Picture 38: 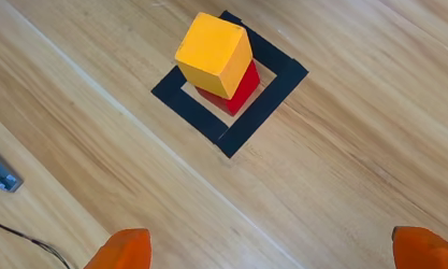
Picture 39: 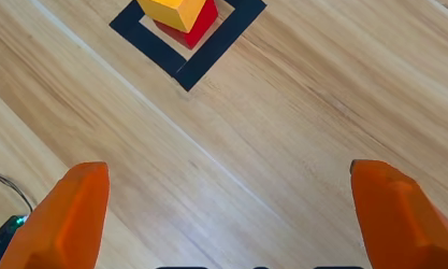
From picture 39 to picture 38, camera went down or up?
up
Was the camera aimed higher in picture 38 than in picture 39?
yes
